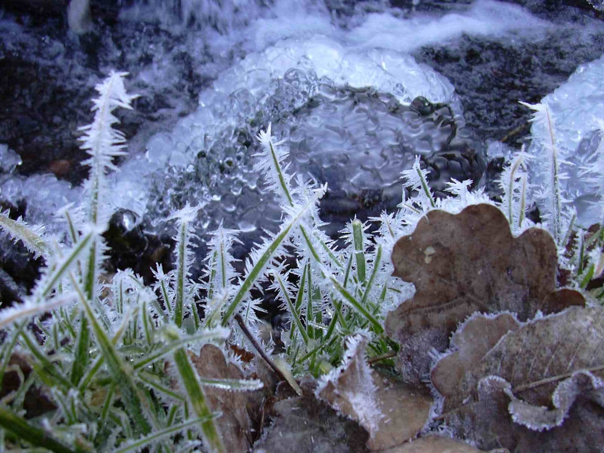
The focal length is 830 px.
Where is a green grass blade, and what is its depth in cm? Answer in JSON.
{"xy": [116, 368], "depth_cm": 21.3}
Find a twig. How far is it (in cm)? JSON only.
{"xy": [259, 347], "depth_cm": 24.3}
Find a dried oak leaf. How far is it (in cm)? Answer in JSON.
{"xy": [467, 280], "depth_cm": 24.4}
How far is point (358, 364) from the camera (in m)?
0.226
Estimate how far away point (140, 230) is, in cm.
47.1
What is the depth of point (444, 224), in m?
0.241
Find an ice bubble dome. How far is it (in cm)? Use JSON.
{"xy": [297, 116], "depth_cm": 48.0}
